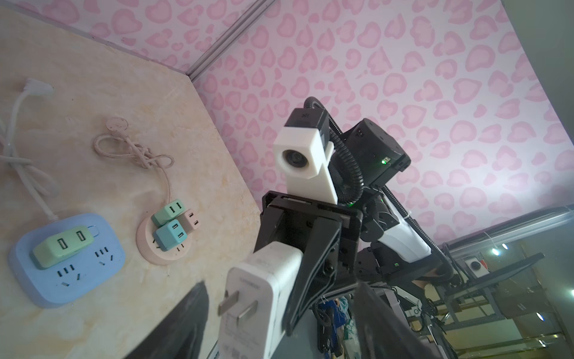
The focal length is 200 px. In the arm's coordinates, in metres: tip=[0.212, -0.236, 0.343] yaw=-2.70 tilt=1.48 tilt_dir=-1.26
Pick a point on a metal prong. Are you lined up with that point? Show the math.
Metal prong: at (230, 301)
Spot straight below the gripper: (217, 319)
Gap right in the picture: about 0.003 m
Gap up in the picture: about 0.009 m
Picture right, in the arm's axes = (cos(yaw), sin(yaw)) = (cos(-2.70), sin(-2.70)) = (-0.904, -0.427)
Picture up, in the arm's axes = (-sin(yaw), cos(yaw)) = (0.427, -0.904)
Move = gap right * picture right + gap up * picture up = 0.003 * (-0.904, -0.427) + 0.009 * (0.427, -0.904) = (0.001, -0.009) m
Goal = tip + move = (0.212, -0.236) + (0.001, -0.009) = (0.213, -0.245) m
Distance to move = sqrt(0.001^2 + (-0.009)^2) = 0.009 m
Lined up (within 0.02 m)? 0.009 < 0.02, so yes
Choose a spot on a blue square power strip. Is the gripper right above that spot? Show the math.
Blue square power strip: at (54, 286)
Spot straight below the gripper: (217, 319)
Gap right in the picture: about -0.041 m
Gap up in the picture: about 0.085 m
Picture right, in the arm's axes = (cos(yaw), sin(yaw)) = (cos(-2.70), sin(-2.70)) = (-0.904, -0.427)
Picture up, in the arm's axes = (-sin(yaw), cos(yaw)) = (0.427, -0.904)
Move = gap right * picture right + gap up * picture up = -0.041 * (-0.904, -0.427) + 0.085 * (0.427, -0.904) = (0.073, -0.059) m
Goal = tip + move = (0.212, -0.236) + (0.073, -0.059) = (0.285, -0.295) m
Distance to move = sqrt(0.073^2 + (-0.059)^2) = 0.094 m
Lined up (within 0.02 m)? 0.094 >= 0.02, so no
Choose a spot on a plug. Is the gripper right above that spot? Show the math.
Plug: at (62, 244)
Spot straight below the gripper: (217, 319)
Gap right in the picture: about -0.066 m
Gap up in the picture: about 0.105 m
Picture right, in the arm's axes = (cos(yaw), sin(yaw)) = (cos(-2.70), sin(-2.70)) = (-0.904, -0.427)
Picture up, in the arm's axes = (-sin(yaw), cos(yaw)) = (0.427, -0.904)
Move = gap right * picture right + gap up * picture up = -0.066 * (-0.904, -0.427) + 0.105 * (0.427, -0.904) = (0.104, -0.067) m
Goal = tip + move = (0.212, -0.236) + (0.104, -0.067) = (0.316, -0.303) m
Distance to move = sqrt(0.104^2 + (-0.067)^2) = 0.124 m
Lined up (within 0.02 m)? 0.124 >= 0.02, so no
